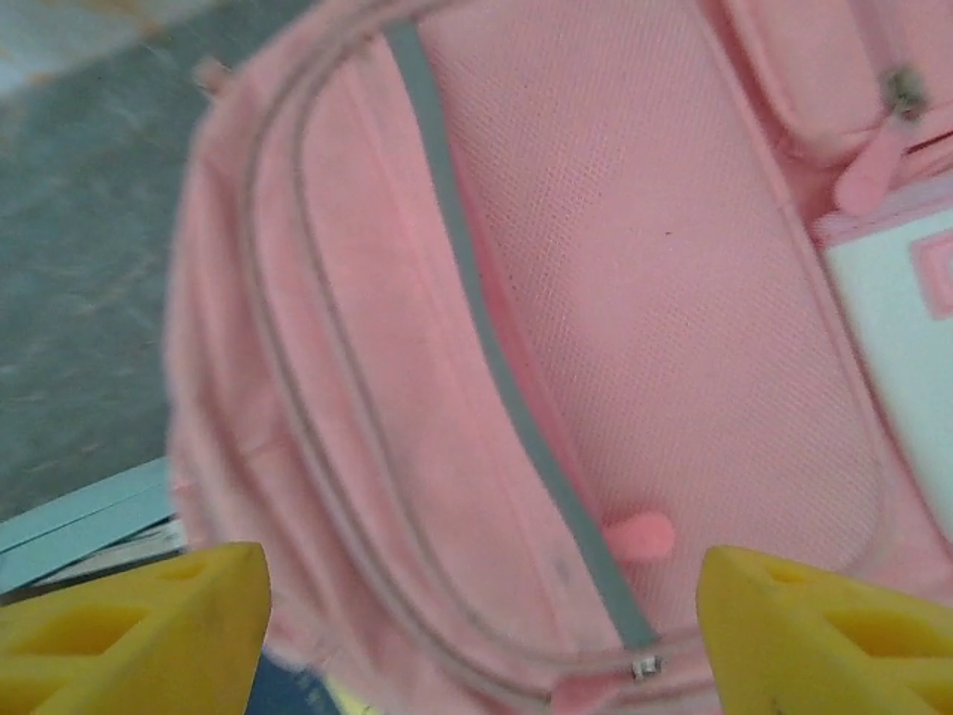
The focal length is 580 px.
Given the bag @ (511, 349) and the pale mint case @ (888, 259), the object closer to the gripper's fingertips is the bag.
Increasing the gripper's distance from the grey strip requires a lateral move to the left.
For the bag @ (511, 349) versus the grey strip in the camera frame, the vertical direction is up.
